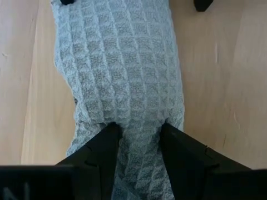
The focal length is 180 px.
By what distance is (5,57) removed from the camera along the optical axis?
0.138 m

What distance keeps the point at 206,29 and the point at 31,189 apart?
0.369 feet

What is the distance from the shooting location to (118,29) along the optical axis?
0.299ft

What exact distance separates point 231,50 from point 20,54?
0.146 meters

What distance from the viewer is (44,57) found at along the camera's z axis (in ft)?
0.428

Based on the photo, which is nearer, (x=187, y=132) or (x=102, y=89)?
(x=102, y=89)

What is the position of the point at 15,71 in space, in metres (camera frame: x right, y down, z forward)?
(-0.092, -0.022, 0.137)

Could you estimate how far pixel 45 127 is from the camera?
13.4 centimetres

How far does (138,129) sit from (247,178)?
58mm

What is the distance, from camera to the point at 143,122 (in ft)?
0.308

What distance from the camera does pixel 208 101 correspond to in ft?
0.357

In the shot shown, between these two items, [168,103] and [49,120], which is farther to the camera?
[49,120]

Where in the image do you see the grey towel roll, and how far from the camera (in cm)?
[138,130], 9.4 cm

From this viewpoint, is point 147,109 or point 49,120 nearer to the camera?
point 147,109

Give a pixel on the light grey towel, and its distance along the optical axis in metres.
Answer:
[121, 67], 0.091 metres

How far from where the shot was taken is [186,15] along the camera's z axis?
4.30 inches

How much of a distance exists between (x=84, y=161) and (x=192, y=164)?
39 millimetres

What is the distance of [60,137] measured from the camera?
131 millimetres

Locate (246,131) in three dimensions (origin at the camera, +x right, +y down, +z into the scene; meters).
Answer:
(0.064, 0.018, 0.104)
